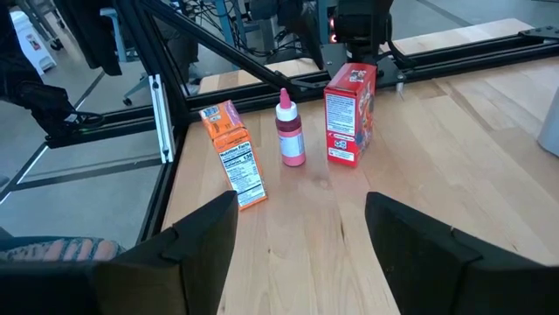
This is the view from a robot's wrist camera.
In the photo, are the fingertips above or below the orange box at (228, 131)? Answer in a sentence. The fingertips appear below the orange box at (228, 131) in the photo.
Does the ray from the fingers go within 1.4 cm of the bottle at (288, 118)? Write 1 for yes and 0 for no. 0
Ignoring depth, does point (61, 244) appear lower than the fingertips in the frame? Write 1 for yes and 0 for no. 1.
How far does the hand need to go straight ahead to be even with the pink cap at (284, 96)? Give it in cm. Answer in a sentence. Only counting the approach direction, the pink cap at (284, 96) is forward of the fingertip plane by 26.6 cm.
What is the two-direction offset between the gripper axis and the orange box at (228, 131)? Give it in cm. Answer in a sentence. To center the orange box at (228, 131) on the tool axis, the gripper moves 6.4 cm left and 2.7 cm down.
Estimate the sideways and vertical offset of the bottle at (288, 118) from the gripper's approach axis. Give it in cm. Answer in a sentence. The alignment correction needed for the bottle at (288, 118) in the tool frame is 0.3 cm right and 2.9 cm down.
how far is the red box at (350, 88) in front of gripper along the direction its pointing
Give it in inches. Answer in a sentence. Moving straight along its axis, the tool tip reaches the level of the red box at (350, 88) after 9.4 in.
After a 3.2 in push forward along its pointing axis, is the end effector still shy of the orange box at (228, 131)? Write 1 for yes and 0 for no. 1
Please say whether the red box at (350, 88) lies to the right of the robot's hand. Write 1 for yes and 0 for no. 1
